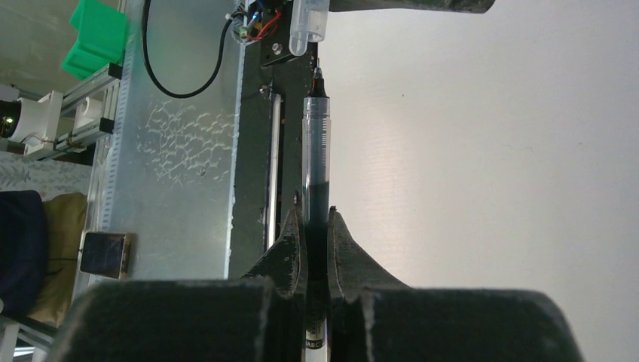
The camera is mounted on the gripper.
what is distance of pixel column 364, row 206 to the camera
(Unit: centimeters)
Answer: About 31.4 cm
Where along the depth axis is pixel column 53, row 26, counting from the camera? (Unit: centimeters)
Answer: About 158.8 cm
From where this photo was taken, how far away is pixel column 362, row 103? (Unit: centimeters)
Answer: About 33.6 cm
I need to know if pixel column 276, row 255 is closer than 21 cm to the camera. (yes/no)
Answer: Yes
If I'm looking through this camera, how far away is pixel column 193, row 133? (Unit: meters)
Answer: About 0.494 m
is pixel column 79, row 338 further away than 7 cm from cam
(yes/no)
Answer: No
